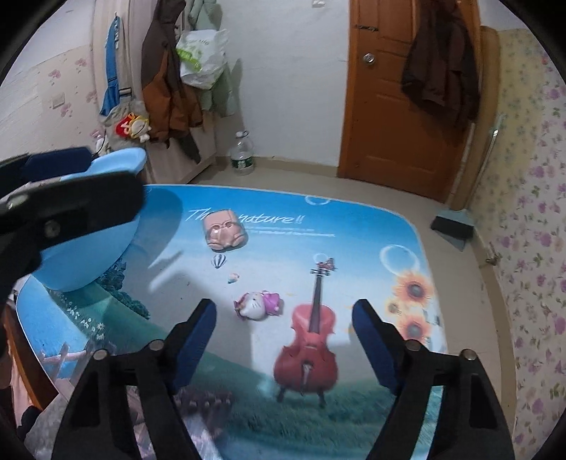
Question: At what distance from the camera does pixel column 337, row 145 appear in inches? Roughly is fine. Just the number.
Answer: 52

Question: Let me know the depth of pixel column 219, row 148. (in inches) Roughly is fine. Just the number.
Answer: 61

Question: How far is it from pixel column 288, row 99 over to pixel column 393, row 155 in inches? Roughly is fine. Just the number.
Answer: 31

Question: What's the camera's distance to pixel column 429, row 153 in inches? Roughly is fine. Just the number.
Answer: 43

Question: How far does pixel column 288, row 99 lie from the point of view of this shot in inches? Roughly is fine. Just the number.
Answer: 46

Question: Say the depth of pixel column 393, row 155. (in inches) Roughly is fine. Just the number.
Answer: 48

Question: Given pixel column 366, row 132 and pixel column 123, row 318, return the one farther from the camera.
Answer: pixel column 366, row 132

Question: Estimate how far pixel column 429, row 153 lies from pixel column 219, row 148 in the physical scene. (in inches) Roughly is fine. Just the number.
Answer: 61

